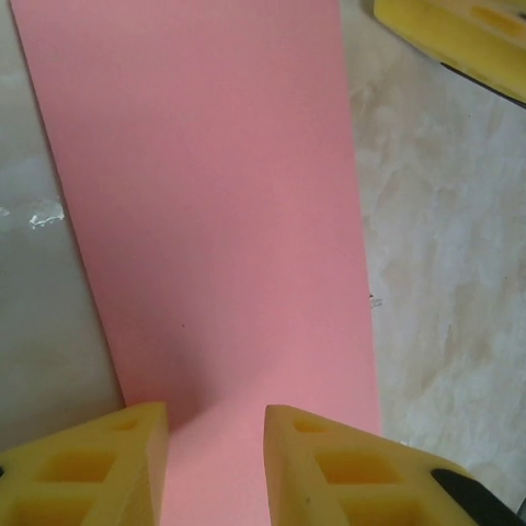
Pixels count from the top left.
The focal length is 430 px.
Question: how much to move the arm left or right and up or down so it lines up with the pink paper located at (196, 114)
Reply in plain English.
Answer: Needs 0.2 in to the left and 2.4 in up to point at the pink paper located at (196, 114).

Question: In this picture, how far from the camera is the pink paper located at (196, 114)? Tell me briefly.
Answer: Roughly 3.9 in.

